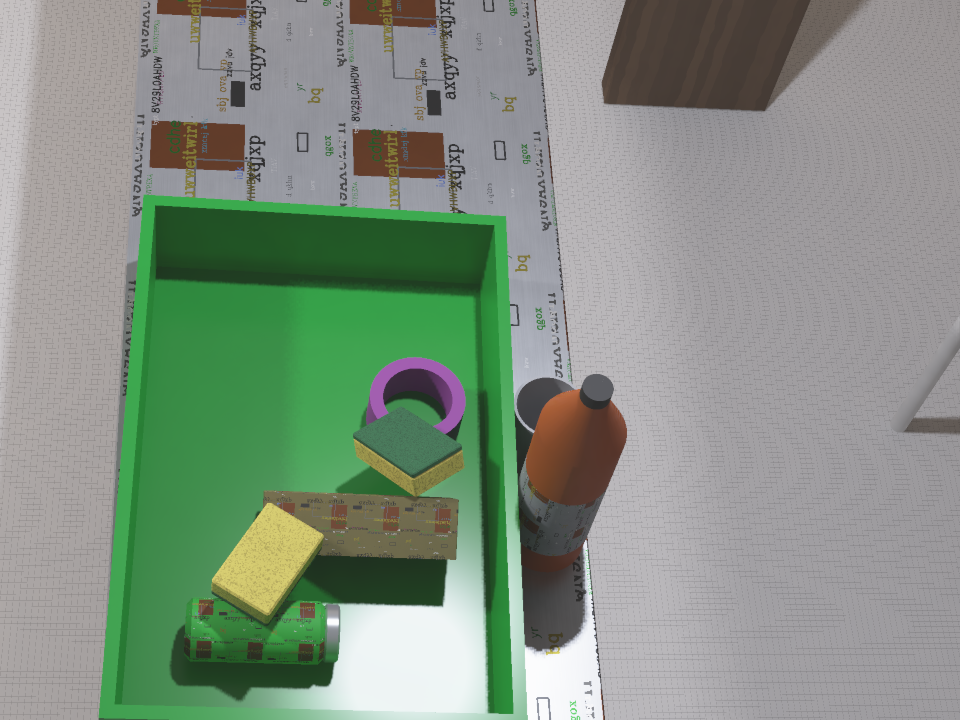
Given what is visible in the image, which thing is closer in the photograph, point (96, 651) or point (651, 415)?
point (96, 651)

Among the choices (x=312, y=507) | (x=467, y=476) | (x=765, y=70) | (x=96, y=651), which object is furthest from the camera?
(x=765, y=70)

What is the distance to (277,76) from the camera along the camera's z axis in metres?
2.27

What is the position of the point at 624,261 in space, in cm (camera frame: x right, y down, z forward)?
(24.7, -16.9, 314.6)

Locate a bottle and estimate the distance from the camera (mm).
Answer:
(568, 473), 1781 mm

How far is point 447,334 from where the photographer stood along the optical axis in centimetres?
210.3

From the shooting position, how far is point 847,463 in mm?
2992

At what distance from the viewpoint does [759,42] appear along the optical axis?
3205 mm

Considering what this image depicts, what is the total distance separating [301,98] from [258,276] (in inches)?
10.77

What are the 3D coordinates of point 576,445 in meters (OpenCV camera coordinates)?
(0.092, 0.082, 1.756)

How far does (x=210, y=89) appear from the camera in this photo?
7.376 ft

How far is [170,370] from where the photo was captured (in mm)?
2028

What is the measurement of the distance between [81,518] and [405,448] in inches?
39.98

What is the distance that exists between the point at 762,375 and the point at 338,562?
129.9 cm

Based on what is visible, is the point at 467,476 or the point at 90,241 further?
the point at 90,241

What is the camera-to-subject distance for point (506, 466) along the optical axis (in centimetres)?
188.7

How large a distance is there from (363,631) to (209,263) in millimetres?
477

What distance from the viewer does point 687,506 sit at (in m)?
2.91
